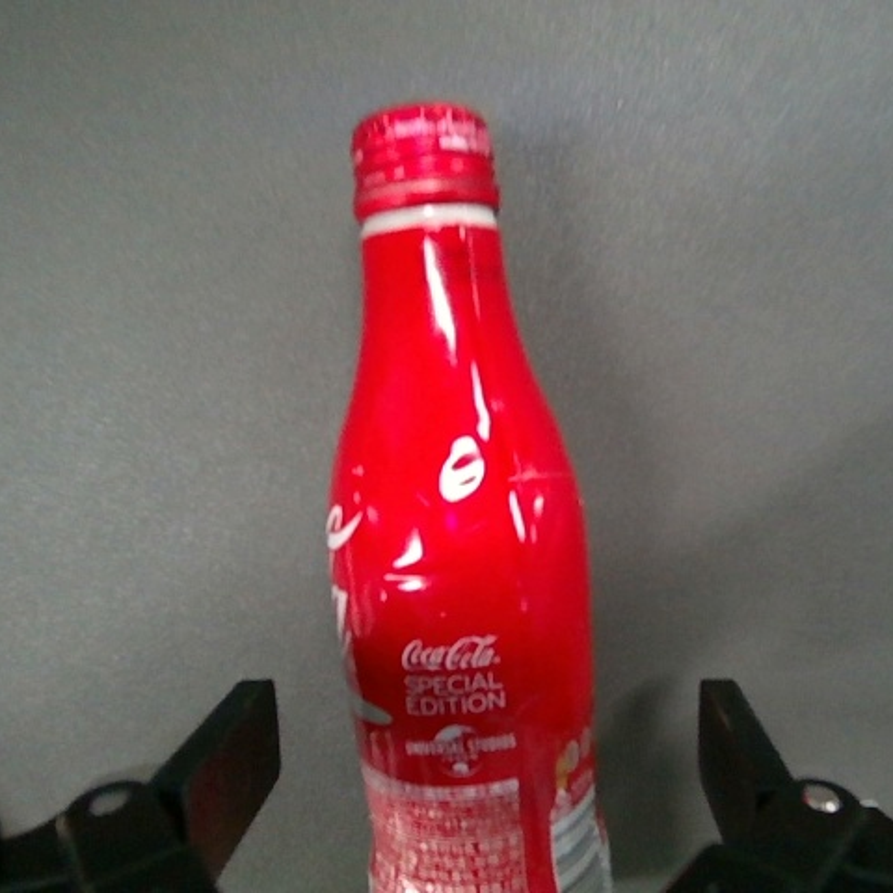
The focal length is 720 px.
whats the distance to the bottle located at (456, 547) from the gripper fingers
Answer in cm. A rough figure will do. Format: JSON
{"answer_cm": 6}
